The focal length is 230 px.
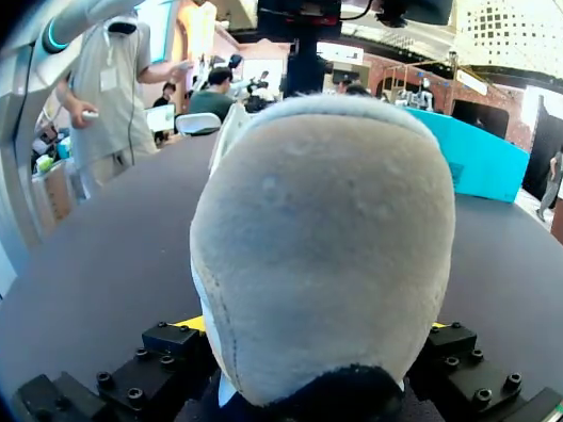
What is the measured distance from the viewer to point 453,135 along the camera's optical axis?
11.33 inches

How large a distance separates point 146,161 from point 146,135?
14.75 inches

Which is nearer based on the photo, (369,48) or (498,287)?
(498,287)

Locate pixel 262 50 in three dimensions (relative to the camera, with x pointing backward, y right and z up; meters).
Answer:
(-5.125, -0.675, 4.507)

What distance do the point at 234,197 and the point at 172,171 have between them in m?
0.408

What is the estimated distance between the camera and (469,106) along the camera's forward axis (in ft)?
12.483

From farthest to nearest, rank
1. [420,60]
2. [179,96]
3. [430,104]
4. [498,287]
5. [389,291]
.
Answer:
[420,60] > [179,96] > [430,104] > [498,287] > [389,291]

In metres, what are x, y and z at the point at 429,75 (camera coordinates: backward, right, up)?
(-4.478, 3.949, 4.034)

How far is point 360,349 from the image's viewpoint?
44mm

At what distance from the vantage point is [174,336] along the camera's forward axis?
6.9cm

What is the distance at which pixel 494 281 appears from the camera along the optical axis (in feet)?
0.457

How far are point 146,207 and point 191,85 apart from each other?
180.51 inches

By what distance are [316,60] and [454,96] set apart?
6.712 meters

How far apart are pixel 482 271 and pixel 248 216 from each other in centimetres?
24.2

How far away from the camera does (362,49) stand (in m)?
4.888

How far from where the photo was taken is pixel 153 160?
1.594ft

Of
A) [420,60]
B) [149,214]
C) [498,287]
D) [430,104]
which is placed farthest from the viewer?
[420,60]

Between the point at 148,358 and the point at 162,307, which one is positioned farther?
the point at 162,307

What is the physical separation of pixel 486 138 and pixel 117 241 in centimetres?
59.4

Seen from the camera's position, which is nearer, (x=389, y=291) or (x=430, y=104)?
(x=389, y=291)

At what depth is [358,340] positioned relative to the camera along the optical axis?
45mm

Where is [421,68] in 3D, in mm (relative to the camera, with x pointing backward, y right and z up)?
(-4553, 3778, 4259)

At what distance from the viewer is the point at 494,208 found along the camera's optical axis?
0.968 ft
